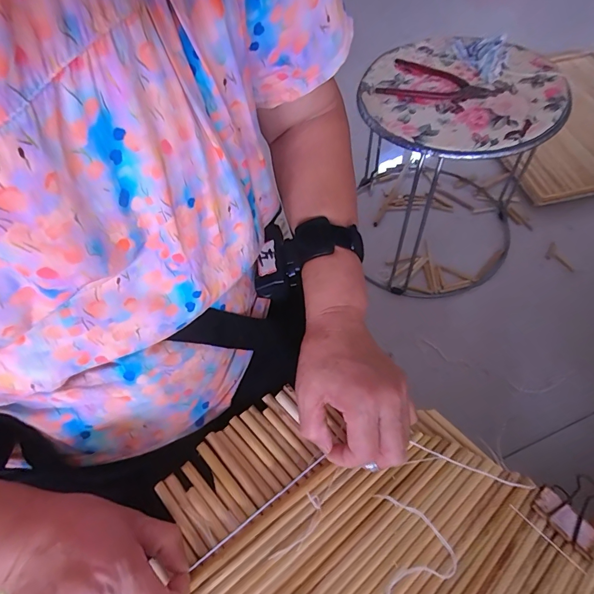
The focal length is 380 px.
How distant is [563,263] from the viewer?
0.758m

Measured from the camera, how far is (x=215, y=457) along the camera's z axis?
0.321 m

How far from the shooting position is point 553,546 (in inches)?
11.80

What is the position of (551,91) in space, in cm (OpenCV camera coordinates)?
(36.3, -29.3, 54.3)

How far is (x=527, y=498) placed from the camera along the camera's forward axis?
0.320 m

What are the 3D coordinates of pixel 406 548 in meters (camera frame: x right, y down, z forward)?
(0.083, 0.190, 0.288)

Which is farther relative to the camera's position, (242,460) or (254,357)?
(254,357)

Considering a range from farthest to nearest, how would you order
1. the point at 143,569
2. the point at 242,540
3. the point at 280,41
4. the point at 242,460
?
the point at 242,460 > the point at 242,540 > the point at 280,41 > the point at 143,569

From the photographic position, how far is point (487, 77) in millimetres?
555

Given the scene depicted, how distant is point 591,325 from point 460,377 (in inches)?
10.71

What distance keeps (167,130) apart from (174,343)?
156 mm

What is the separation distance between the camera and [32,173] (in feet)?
0.533

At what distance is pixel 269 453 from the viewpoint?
33.0 cm

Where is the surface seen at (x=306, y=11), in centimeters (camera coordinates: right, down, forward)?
(0.6, -18.3, 24.4)

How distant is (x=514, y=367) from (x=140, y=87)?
69.7cm

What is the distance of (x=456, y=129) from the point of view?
51.1 centimetres

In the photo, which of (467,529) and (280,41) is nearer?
(280,41)

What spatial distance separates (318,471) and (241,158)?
25.2 cm

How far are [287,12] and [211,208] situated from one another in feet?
0.432

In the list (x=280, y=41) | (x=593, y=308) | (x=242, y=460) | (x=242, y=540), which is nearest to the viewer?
(x=280, y=41)

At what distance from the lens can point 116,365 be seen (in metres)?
0.275

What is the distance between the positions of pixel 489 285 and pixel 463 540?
1.896 feet
